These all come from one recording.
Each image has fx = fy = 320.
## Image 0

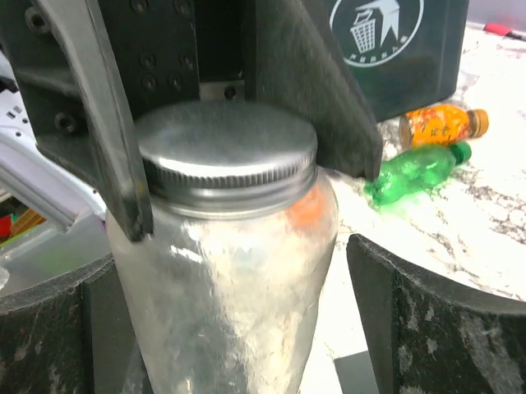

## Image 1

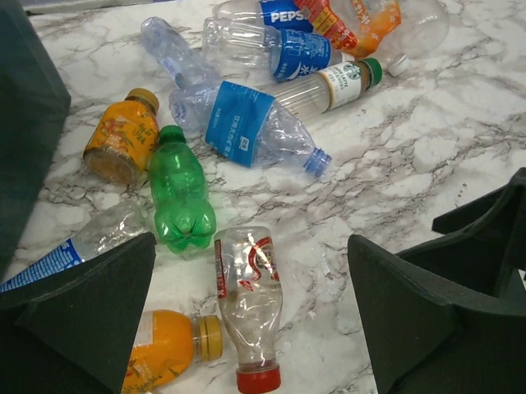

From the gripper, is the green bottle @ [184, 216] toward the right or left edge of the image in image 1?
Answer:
left
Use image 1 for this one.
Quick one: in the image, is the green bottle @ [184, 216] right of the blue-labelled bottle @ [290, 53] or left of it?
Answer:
left
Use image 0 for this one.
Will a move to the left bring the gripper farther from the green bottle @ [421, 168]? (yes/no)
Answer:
yes
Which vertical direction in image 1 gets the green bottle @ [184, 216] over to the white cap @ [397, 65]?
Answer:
up
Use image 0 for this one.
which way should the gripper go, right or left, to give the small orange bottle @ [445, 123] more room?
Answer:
left
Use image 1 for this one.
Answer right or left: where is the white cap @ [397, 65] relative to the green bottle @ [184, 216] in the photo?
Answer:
right
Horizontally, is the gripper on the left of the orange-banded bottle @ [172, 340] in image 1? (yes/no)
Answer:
no
